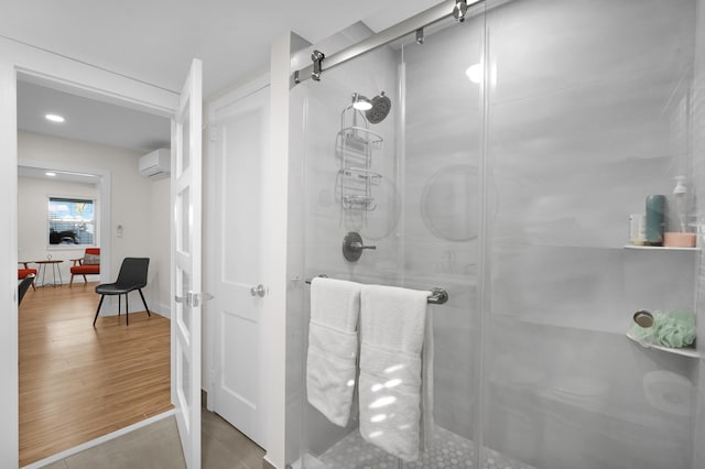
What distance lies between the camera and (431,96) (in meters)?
1.19

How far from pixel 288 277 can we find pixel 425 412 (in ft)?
2.73

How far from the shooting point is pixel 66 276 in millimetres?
7047

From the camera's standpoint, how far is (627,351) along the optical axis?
1107 millimetres

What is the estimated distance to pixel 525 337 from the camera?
50.0 inches

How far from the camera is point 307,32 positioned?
153cm

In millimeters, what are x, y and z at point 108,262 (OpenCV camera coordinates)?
(-3418, 393, 4480)

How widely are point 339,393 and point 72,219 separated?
29.2ft

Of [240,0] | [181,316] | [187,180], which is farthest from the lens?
[181,316]

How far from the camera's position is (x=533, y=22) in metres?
1.20

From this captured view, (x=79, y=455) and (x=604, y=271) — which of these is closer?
(x=604, y=271)

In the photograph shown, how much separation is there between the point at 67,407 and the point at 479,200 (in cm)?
297

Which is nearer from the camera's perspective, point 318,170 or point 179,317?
point 318,170

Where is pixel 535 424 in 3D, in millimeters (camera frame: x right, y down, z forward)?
(718, 744, 1252)

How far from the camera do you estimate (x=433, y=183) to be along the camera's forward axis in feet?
3.89

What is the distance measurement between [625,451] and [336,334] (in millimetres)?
1091

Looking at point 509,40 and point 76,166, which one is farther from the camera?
point 76,166

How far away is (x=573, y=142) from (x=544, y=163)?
0.11 metres

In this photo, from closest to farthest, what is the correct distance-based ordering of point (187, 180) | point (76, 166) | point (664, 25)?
1. point (664, 25)
2. point (187, 180)
3. point (76, 166)

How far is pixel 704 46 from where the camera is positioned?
2.91 feet

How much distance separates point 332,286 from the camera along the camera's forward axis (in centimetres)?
136

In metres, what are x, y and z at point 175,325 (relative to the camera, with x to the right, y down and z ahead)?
(-1.17, 0.60, 2.11)

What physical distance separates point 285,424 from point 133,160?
15.7 ft
